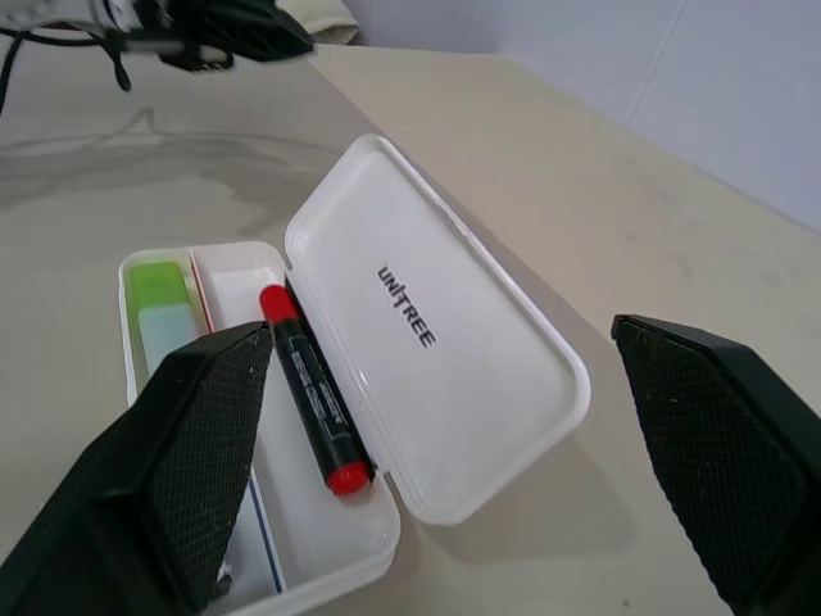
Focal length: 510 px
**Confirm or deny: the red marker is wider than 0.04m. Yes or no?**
No.

